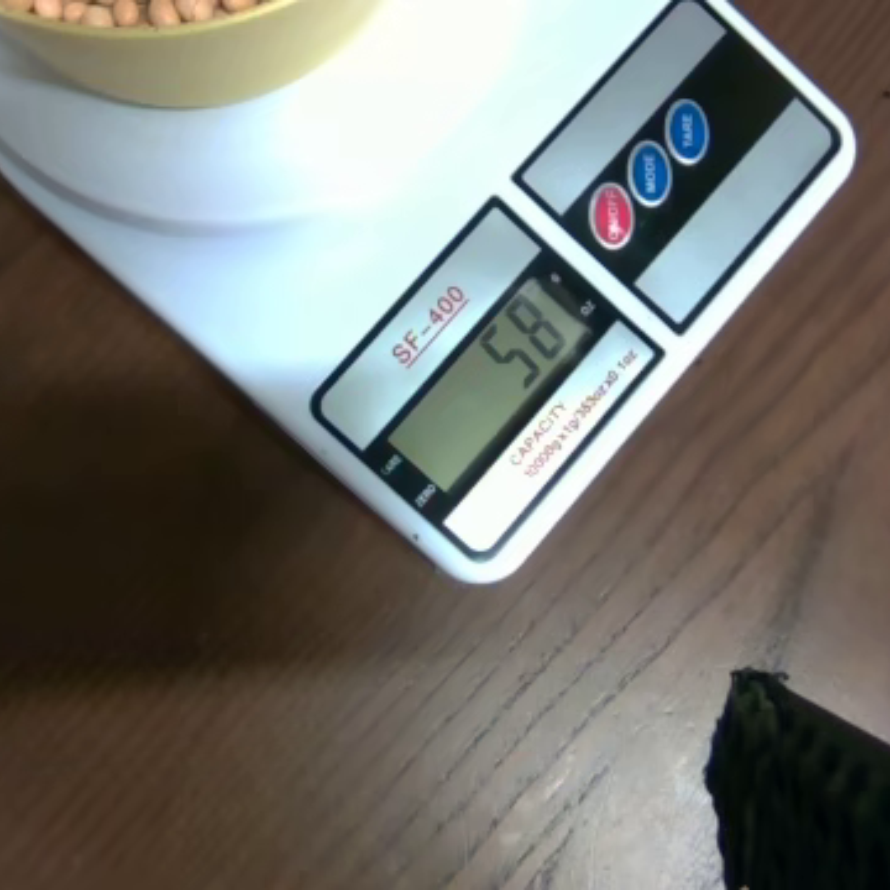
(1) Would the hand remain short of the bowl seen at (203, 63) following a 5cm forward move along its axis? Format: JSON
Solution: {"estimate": true}
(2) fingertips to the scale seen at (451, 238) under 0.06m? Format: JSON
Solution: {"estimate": false}
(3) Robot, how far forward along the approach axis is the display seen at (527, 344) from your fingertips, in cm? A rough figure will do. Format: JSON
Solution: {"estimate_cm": 11}
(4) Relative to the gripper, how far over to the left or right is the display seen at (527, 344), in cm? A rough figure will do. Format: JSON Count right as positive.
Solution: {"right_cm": 4}
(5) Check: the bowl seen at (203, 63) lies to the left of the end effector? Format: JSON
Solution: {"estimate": true}
